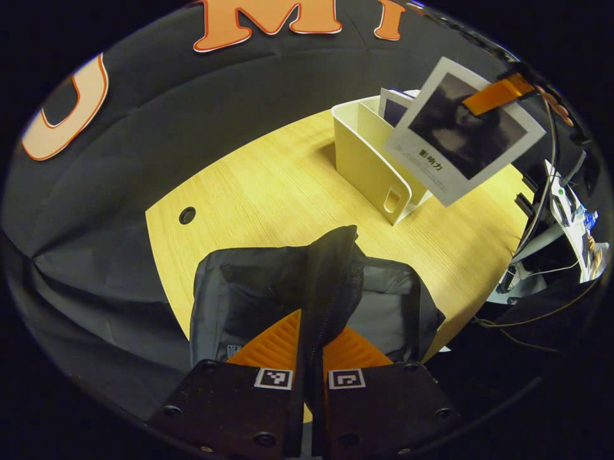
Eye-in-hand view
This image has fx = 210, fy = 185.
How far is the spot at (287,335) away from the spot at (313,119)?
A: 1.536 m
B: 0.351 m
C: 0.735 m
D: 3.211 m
C

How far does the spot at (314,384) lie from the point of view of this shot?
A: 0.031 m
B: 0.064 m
B

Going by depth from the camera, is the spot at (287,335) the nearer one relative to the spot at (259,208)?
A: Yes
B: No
A

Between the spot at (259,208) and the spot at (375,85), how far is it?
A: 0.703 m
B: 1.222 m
A

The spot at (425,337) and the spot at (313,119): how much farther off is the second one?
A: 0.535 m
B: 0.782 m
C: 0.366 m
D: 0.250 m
C

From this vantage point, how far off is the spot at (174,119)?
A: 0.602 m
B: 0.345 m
B

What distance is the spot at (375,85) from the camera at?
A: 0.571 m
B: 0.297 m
A

